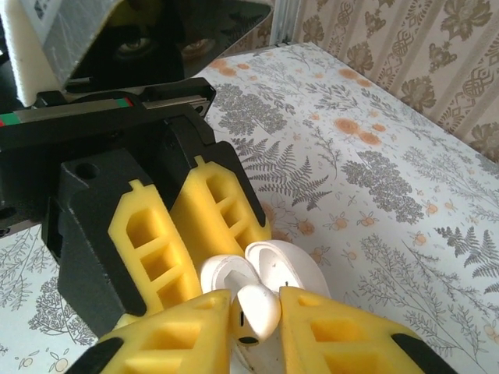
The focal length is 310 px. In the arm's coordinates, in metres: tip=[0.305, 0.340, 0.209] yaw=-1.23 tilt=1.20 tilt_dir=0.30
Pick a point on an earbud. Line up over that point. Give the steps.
Earbud: at (255, 308)
Spot straight below the gripper: (255, 302)
Offset right in the image ≈ -0.001 m
Offset up in the image ≈ -0.007 m
Image right, in the arm's axes = (cos(yaw), sin(yaw)) = (cos(-1.23), sin(-1.23)) = (0.334, -0.942)
Image up, in the arm's axes = (-sin(yaw), cos(yaw)) = (0.942, 0.334)
Move = offset right × image right + offset up × image up = -0.001 × (0.334, -0.942) + (-0.007) × (0.942, 0.334) = (-0.007, -0.001) m
New position = tip + move = (0.305, 0.340) + (-0.007, -0.001) = (0.298, 0.339) m
Length of the move = √((-0.007)² + (-0.001)²) = 0.007 m
Lined up to begin with (within 0.02 m)? 0.007 < 0.02, so yes
